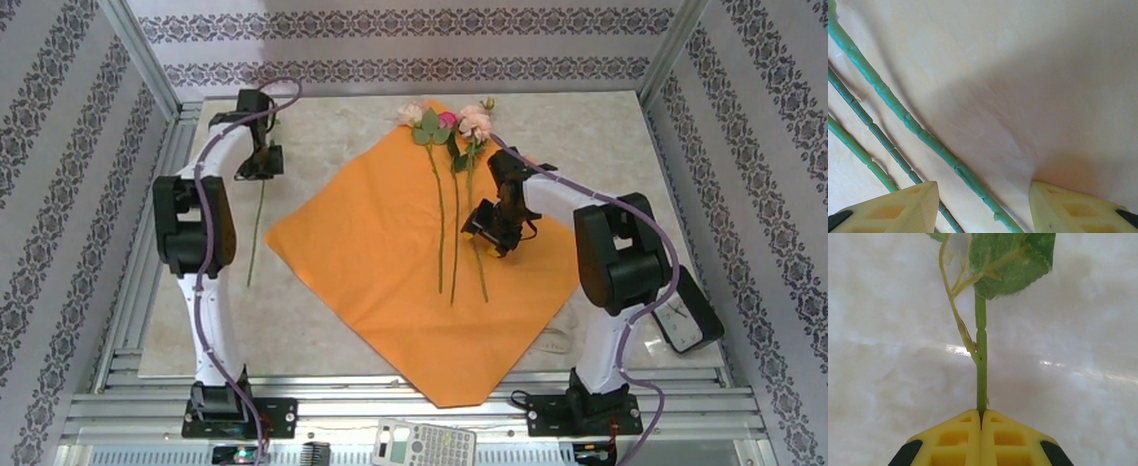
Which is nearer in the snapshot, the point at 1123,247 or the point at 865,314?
the point at 1123,247

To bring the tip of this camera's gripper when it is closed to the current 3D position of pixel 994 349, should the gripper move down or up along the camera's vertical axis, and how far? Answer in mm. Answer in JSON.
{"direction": "up", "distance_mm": 36}

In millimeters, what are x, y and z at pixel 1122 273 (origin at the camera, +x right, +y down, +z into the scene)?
(87, -47, 114)

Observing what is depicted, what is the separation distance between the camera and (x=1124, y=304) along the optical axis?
11.6cm

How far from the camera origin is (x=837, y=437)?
0.152m

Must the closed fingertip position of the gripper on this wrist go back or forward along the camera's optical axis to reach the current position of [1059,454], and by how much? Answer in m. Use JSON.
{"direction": "back", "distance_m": 0.037}

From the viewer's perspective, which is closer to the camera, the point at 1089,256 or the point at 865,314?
the point at 1089,256

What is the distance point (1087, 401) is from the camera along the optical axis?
0.412ft

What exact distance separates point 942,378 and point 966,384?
17mm

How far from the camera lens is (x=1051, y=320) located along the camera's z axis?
122mm

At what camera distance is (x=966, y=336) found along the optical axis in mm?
130

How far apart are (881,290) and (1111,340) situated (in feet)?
0.516

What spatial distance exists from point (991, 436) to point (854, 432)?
13.8cm

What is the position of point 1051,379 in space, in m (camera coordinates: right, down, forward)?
(0.047, 0.019, 0.127)

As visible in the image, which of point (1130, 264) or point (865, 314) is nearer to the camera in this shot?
point (1130, 264)

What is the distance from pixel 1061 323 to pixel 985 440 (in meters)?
0.090

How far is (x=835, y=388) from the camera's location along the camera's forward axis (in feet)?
0.483

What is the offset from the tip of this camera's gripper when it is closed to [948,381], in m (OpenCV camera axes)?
(-0.023, -0.013, 0.042)

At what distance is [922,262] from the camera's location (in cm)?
12.8

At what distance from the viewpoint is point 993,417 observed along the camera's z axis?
8.3 cm

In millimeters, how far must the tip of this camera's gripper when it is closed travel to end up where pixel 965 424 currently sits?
20

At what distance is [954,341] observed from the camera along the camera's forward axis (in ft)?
0.431

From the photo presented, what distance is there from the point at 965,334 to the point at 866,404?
9.5 cm

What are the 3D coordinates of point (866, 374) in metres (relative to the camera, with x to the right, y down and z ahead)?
(-0.085, 0.018, 0.143)

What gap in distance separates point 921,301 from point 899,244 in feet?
0.135
